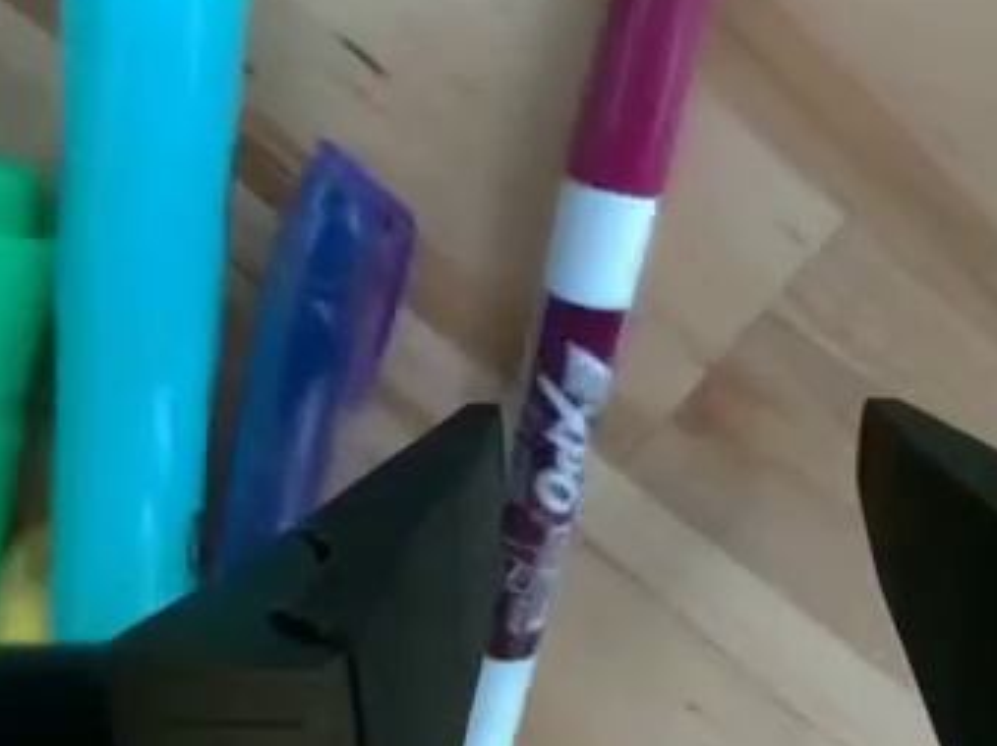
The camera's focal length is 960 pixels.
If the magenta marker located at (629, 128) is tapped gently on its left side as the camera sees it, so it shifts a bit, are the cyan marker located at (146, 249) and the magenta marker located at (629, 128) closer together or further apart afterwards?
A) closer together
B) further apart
B
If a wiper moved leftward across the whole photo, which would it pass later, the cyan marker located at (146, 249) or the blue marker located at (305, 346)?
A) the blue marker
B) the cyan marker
B
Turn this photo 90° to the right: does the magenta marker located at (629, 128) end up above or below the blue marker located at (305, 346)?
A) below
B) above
A
